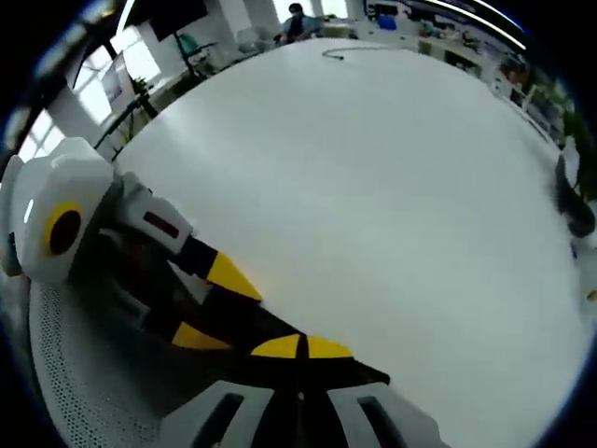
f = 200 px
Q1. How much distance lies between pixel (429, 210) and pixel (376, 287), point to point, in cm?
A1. Best guess: 9.5 centimeters.

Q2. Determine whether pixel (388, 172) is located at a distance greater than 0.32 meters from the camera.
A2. No.

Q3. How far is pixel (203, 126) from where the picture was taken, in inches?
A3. Roughly 11.8 inches.

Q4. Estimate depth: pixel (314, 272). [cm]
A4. I'd estimate 15.2 centimeters.

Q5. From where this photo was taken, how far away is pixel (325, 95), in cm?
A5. 27.5 centimeters.

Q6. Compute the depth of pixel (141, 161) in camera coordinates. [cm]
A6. I'd estimate 31.1 centimeters.

